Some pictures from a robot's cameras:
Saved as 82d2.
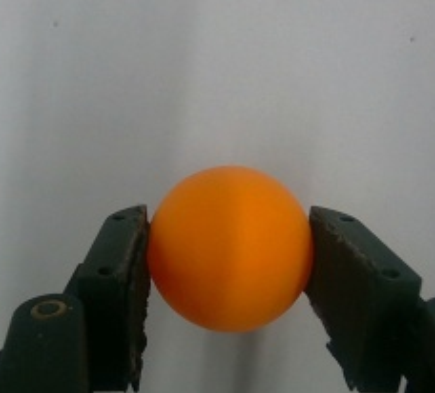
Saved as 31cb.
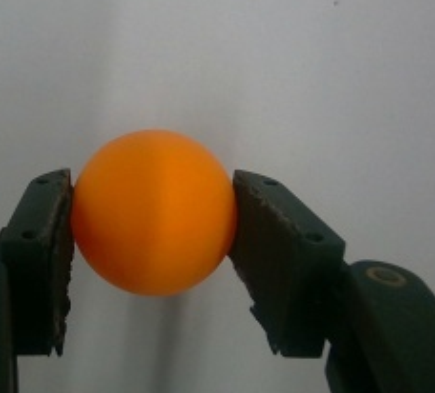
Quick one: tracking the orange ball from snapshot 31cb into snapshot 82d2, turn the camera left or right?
right
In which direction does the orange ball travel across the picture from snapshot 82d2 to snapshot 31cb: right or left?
left
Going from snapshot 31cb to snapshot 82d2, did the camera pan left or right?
left
